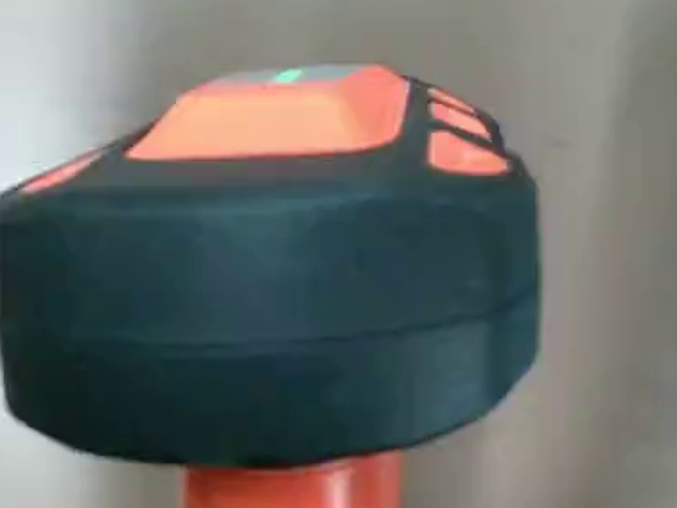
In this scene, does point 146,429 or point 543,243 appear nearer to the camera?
point 146,429

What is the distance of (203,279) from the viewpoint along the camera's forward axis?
0.07 m

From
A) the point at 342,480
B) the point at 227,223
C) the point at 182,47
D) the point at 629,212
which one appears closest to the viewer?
the point at 227,223

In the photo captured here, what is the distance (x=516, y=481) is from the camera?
1.080 ft

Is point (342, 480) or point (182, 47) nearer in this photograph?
point (342, 480)

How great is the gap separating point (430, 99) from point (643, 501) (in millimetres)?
303

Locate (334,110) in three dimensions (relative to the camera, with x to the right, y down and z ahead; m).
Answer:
(0.000, -0.019, 0.097)

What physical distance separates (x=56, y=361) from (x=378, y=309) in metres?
0.03

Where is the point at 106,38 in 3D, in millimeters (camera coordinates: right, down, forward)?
(-85, -79, 264)

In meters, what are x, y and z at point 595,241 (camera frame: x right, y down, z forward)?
(0.111, -0.005, 0.297)

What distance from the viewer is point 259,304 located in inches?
2.68

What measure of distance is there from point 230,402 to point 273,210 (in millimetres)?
20

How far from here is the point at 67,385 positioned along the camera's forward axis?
0.240ft

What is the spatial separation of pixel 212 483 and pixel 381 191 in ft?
0.16

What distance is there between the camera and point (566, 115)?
281 mm

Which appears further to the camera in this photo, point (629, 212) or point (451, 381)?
point (629, 212)

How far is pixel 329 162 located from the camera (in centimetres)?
7.8

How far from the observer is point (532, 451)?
12.78 inches

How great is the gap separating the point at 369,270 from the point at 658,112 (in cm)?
25.6

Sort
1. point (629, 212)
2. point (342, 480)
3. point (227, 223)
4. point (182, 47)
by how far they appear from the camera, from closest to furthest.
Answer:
point (227, 223) < point (342, 480) < point (182, 47) < point (629, 212)

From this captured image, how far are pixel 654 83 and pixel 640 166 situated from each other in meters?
0.03

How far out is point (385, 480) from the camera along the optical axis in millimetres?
99

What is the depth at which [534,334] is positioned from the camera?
0.283ft
